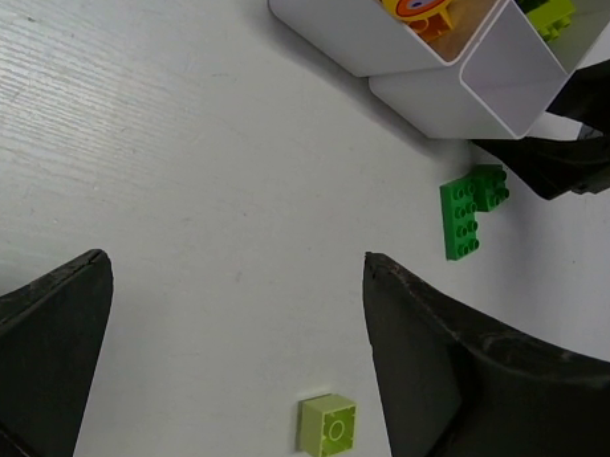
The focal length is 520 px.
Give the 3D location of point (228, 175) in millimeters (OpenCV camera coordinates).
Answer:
(-44, -30, 295)

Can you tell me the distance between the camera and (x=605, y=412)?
5.1cm

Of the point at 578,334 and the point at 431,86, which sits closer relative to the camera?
the point at 431,86

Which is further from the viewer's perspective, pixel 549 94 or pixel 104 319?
pixel 549 94

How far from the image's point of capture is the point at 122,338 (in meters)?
0.263

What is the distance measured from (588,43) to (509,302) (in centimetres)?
25.9

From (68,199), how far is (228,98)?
0.347 ft

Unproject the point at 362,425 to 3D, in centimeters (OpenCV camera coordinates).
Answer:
(4.2, 14.6, 39.8)

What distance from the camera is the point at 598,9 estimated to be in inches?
14.18

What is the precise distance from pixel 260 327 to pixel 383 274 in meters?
0.207

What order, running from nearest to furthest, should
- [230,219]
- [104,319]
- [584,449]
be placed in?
[584,449], [104,319], [230,219]

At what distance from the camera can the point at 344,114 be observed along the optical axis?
1.158 feet

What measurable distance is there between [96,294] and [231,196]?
0.560 feet

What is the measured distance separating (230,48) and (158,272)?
0.131 meters

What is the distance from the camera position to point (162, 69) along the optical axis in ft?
0.857

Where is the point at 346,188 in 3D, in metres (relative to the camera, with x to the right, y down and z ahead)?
(0.028, -0.028, 0.362)

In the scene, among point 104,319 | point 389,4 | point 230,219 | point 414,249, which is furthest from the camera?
point 414,249

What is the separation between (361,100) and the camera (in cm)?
36.3

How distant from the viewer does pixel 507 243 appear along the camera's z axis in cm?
51.5

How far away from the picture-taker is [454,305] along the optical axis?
4.14 inches

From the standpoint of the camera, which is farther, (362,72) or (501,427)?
(362,72)

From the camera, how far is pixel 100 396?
0.258 meters

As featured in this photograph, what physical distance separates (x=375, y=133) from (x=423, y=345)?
11.55 inches
